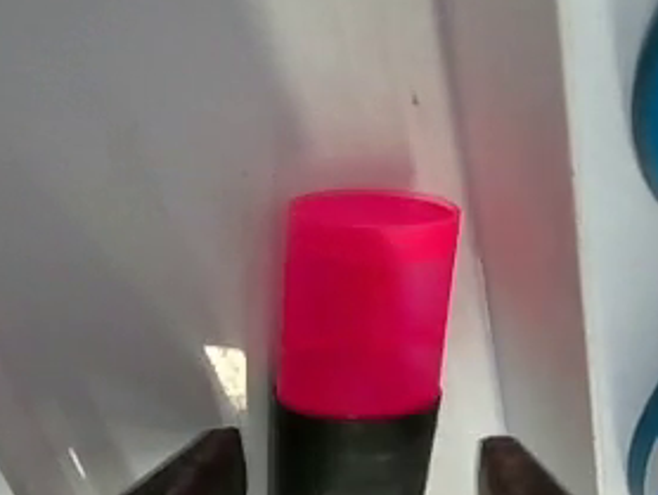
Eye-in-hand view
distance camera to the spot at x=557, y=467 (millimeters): 161
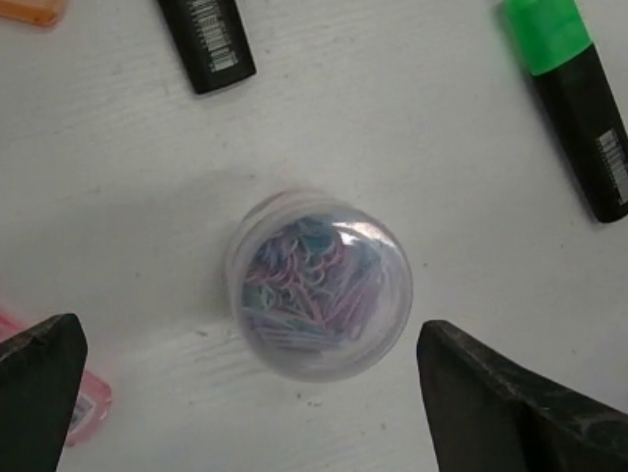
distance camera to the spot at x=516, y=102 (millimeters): 263
